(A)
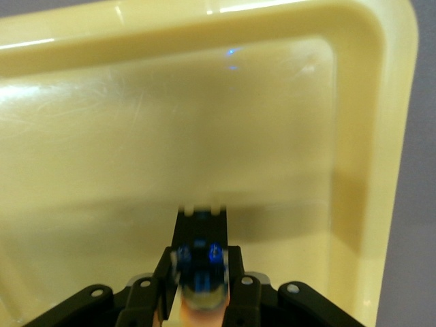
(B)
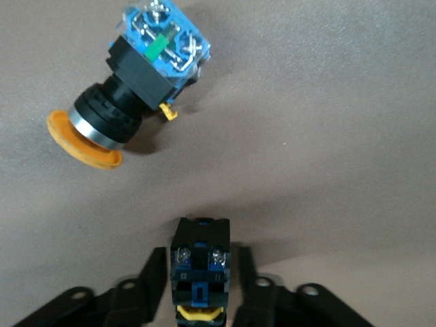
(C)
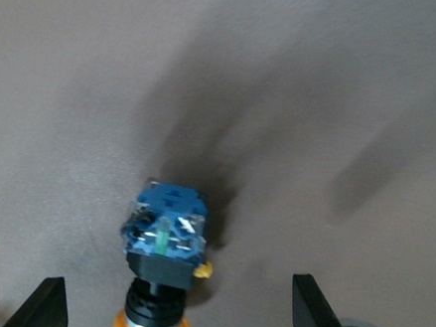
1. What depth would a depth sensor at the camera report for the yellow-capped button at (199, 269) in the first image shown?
13.2 centimeters
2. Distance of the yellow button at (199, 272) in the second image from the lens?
12.7 centimeters
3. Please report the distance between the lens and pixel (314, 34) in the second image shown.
13.0 centimeters
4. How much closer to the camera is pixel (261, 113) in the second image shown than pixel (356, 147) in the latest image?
3.3 centimeters
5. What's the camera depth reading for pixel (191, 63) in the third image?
16.8 centimeters
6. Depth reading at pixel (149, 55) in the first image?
14.4 centimeters
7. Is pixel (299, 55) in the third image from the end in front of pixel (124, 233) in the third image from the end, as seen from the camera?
yes
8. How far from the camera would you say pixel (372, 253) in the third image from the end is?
15.4 centimeters
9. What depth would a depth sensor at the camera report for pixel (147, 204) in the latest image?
16.8 centimeters
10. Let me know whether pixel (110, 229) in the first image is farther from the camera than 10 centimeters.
yes
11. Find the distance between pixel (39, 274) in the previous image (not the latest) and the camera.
17.5 centimeters
